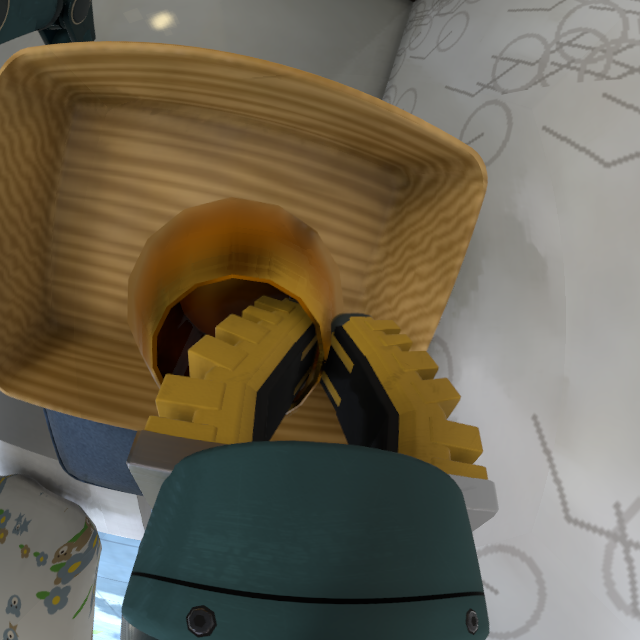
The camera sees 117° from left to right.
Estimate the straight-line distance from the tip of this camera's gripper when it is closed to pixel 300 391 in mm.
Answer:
17

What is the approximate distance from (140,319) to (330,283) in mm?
72

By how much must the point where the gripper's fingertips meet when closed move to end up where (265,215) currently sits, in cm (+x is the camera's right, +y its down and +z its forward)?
(-2.1, -5.3, -0.6)

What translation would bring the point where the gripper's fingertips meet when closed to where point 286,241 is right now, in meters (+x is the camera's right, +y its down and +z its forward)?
(-0.012, -0.041, -0.010)

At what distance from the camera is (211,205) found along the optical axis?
0.111 meters

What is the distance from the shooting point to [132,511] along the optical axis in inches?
15.59

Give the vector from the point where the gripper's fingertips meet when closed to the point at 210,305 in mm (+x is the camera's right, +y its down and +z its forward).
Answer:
(-61, -21, 48)

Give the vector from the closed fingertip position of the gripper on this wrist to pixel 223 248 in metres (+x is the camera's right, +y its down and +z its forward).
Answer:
(-0.030, -0.036, -0.025)

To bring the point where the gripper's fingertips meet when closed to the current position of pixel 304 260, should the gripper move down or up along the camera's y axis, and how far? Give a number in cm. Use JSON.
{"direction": "up", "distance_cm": 3.4}

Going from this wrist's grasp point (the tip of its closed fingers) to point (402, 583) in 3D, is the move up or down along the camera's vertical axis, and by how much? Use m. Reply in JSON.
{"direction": "down", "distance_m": 0.018}

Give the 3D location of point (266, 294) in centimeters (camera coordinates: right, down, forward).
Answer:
(-3.0, -1.4, 17.2)

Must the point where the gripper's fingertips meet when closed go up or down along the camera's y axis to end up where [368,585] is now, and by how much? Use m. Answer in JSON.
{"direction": "down", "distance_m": 0.017}

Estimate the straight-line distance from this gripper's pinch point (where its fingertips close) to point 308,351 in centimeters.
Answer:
1.1

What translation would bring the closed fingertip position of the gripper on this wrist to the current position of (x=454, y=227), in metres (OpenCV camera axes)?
(0.083, -0.071, 0.058)

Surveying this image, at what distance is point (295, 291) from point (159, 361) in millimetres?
85

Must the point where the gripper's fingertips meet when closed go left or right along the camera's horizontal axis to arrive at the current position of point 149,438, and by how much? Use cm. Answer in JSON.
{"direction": "left", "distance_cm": 3.4}

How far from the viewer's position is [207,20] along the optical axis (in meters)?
0.364

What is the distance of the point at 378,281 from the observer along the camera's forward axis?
24.7 centimetres

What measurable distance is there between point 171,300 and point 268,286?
89 mm

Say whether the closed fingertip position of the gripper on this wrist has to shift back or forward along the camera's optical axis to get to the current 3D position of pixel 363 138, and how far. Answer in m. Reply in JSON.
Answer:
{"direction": "forward", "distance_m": 0.058}
